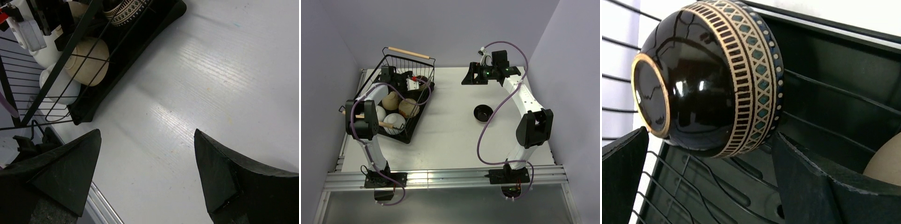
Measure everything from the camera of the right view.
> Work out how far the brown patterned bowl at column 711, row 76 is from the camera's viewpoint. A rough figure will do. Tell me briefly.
Maybe 5 inches.
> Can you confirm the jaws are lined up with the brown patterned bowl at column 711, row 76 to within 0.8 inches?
no
